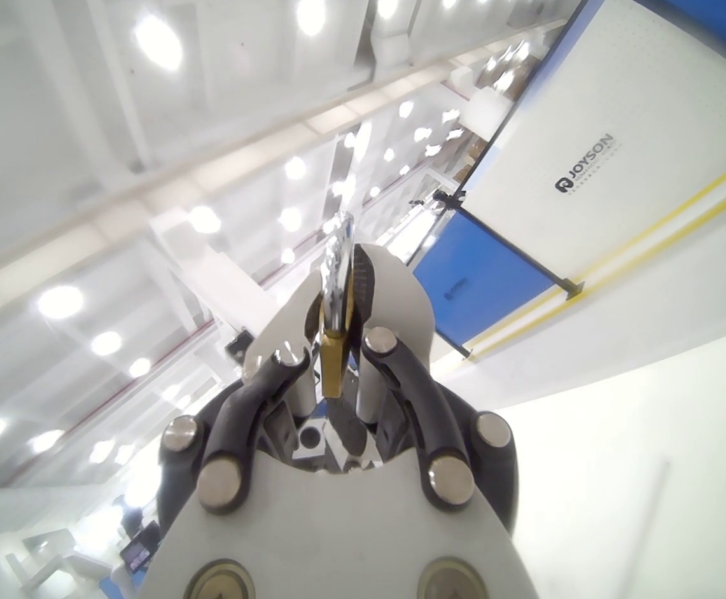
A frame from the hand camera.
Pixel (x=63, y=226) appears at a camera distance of 301 cm.
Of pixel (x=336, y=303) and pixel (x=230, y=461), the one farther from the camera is pixel (x=336, y=303).
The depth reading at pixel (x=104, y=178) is 324 cm.
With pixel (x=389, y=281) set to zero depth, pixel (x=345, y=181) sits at 643 cm.
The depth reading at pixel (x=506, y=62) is 707 cm.
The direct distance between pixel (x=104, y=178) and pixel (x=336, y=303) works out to 462 cm.
